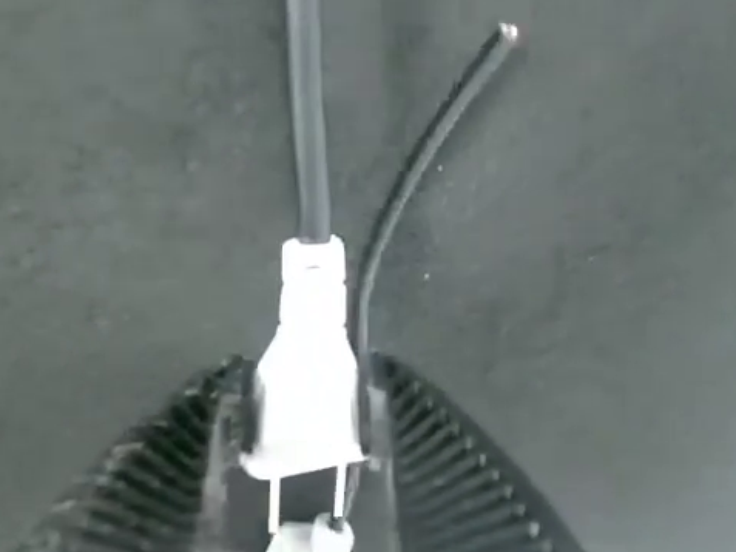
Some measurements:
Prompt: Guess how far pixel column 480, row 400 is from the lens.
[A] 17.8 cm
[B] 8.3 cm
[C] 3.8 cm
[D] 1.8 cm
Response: A

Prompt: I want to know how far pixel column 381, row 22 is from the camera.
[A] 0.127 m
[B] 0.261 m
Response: A

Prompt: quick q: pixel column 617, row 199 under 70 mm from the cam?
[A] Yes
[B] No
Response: B

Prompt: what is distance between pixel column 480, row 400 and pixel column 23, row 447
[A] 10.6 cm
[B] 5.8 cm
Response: A

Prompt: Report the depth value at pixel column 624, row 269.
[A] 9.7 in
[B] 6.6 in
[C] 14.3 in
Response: B

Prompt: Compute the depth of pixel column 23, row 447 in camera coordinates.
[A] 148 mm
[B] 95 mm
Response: A

